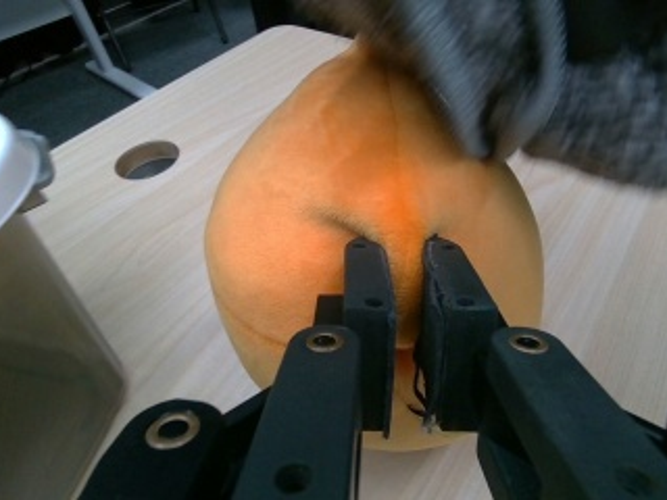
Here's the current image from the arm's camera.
**Question:** Checking: how far is the point at [109, 388] from my camera right now?
**Answer:** 217 mm

**Question:** Checking: how far is the point at [96, 342] from my camera right now?
**Answer:** 203 mm

**Question:** Checking: how far is the point at [136, 394] from my camera right now?
**Answer:** 228 mm

**Question:** Checking: how far is the point at [603, 209] from my camera right now?
**Answer:** 278 mm

